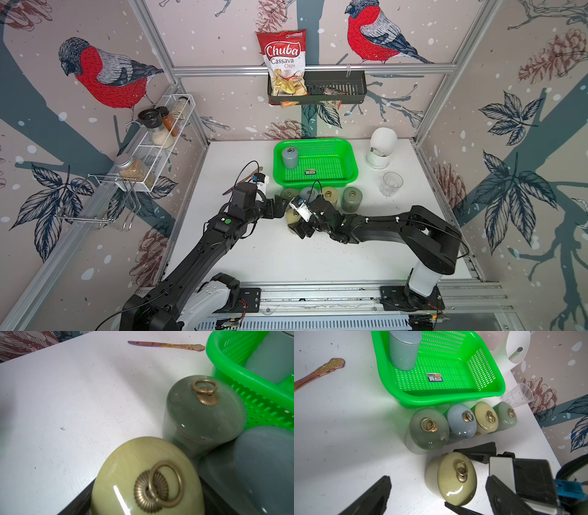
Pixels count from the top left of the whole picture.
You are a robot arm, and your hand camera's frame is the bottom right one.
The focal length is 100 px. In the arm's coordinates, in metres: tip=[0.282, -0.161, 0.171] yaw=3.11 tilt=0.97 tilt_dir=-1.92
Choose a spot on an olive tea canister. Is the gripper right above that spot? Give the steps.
Olive tea canister: pixel (454, 480)
Going straight down, the gripper lands at: (409, 474)
Gap right in the image ~ 0.056 m
Gap up in the image ~ -0.006 m
Image right, in the arm's axes = (cos(yaw), sin(yaw)) = (cos(3.11), sin(3.11)) = (-1.000, 0.032)
Image up, in the arm's axes = (-sin(yaw), cos(yaw)) = (-0.032, -1.000)
Move = gap right * image right + gap up * image up = 0.056 * (-1.000, 0.032) + (-0.006) * (-0.032, -1.000) = (-0.056, 0.008) m
New position = tip + move = (0.282, -0.161) + (-0.056, 0.008) = (0.226, -0.153) m
Distance to move = sqrt((-0.056)**2 + 0.008**2) = 0.057 m
Lined up (within 0.02 m)? 0.057 >= 0.02, so no
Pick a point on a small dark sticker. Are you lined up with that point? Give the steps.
Small dark sticker: pixel (434, 377)
Going straight down, the gripper lands at: (409, 474)
Gap right in the image ~ 0.049 m
Gap up in the image ~ 0.281 m
Image right, in the arm's axes = (cos(yaw), sin(yaw)) = (cos(3.11), sin(3.11)) = (-1.000, 0.032)
Image up, in the arm's axes = (-sin(yaw), cos(yaw)) = (-0.032, -1.000)
Move = gap right * image right + gap up * image up = 0.049 * (-1.000, 0.032) + 0.281 * (-0.032, -1.000) = (-0.058, -0.279) m
New position = tip + move = (0.282, -0.161) + (-0.058, -0.279) = (0.224, -0.440) m
Distance to move = sqrt((-0.058)**2 + (-0.279)**2) = 0.285 m
Lined up (within 0.02 m)? 0.285 >= 0.02, so no
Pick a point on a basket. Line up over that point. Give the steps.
Basket: pixel (445, 398)
Going straight down, the gripper lands at: (409, 474)
Gap right in the image ~ 0.039 m
Gap up in the image ~ 0.134 m
Image right, in the arm's axes = (cos(yaw), sin(yaw)) = (cos(3.11), sin(3.11)) = (-1.000, 0.032)
Image up, in the arm's axes = (-sin(yaw), cos(yaw)) = (-0.032, -1.000)
Move = gap right * image right + gap up * image up = 0.039 * (-1.000, 0.032) + 0.134 * (-0.032, -1.000) = (-0.043, -0.133) m
New position = tip + move = (0.282, -0.161) + (-0.043, -0.133) = (0.239, -0.294) m
Distance to move = sqrt((-0.043)**2 + (-0.133)**2) = 0.140 m
Already lined up (within 0.02 m)? 0.140 >= 0.02, so no
